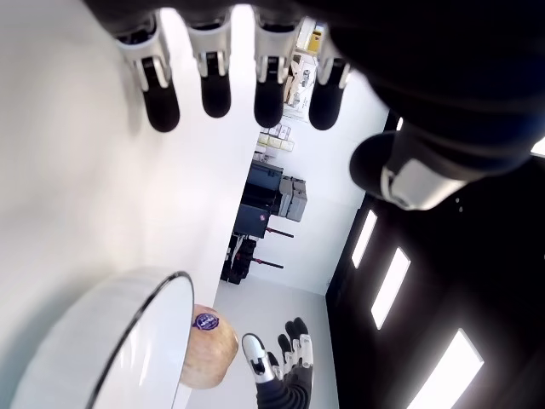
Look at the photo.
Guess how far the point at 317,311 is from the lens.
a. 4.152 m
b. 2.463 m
a. 4.152 m
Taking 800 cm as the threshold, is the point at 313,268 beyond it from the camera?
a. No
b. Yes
a. No
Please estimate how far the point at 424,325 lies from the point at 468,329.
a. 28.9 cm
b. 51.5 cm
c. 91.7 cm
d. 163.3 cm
b. 51.5 cm
